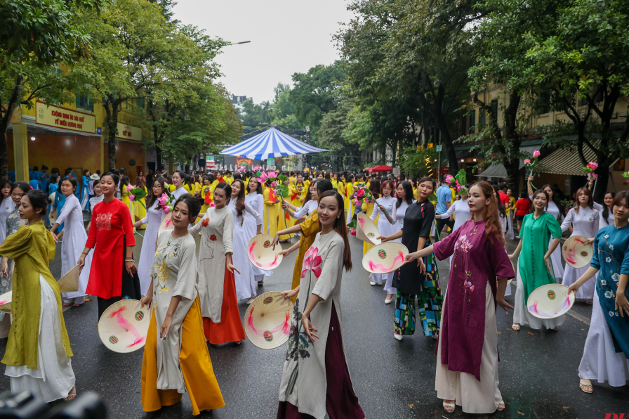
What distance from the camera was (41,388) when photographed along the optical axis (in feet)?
11.5

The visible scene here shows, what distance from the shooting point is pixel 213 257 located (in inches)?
192

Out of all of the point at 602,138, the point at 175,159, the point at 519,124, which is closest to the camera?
the point at 602,138

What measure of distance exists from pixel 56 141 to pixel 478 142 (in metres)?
23.6

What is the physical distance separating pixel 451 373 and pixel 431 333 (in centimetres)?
158

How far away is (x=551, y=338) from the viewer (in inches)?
213

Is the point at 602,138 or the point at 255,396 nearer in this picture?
the point at 255,396

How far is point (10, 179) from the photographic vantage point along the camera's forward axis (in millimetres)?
13535

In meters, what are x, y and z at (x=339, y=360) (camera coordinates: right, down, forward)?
(0.18, 1.05, 3.14)

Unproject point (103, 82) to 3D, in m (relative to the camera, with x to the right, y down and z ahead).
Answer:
(-6.67, -4.01, 14.15)

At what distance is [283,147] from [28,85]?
7.89m

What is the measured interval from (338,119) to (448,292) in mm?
44960

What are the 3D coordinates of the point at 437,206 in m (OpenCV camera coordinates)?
(2.51, -0.07, 9.09)

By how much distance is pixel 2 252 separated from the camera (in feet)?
11.2

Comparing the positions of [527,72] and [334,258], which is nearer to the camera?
[334,258]

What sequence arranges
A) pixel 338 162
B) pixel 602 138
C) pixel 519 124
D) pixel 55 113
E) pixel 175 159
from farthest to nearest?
pixel 338 162 > pixel 175 159 > pixel 519 124 > pixel 55 113 > pixel 602 138

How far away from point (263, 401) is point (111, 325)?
4.58ft

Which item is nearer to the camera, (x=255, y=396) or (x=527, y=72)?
(x=255, y=396)

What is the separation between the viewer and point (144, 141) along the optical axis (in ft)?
88.2

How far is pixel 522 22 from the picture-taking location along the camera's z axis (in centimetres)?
1110

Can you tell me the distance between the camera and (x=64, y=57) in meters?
6.89

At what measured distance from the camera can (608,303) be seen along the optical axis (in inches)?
156

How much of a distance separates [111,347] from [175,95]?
65.3 feet
